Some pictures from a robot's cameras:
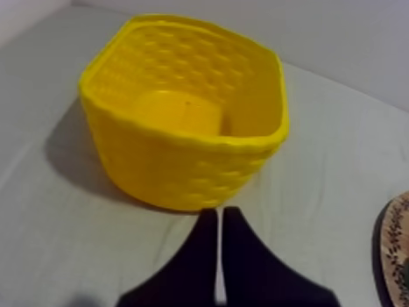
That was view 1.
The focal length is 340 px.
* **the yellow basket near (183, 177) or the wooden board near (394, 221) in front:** The yellow basket.
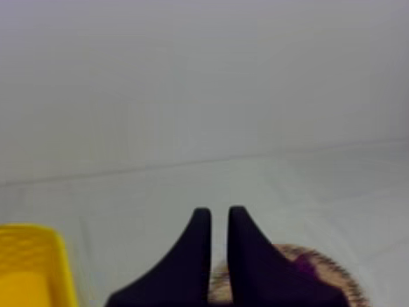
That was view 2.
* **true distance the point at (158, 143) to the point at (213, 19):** 0.292 metres.
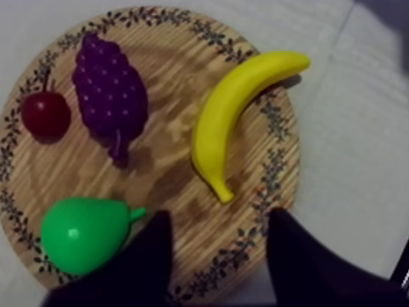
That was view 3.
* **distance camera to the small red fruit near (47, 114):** 0.312 metres.
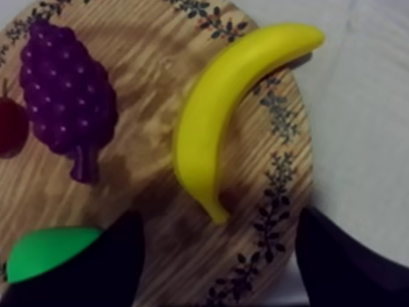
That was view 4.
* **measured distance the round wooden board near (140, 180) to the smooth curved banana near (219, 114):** 0.085 metres.
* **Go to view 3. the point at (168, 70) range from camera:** 0.350 metres.
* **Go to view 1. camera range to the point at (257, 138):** 0.278 metres.
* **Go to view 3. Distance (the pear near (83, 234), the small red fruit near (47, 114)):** 0.130 metres.
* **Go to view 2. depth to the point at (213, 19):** 0.609 metres.
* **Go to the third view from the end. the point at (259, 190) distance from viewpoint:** 0.799 metres.
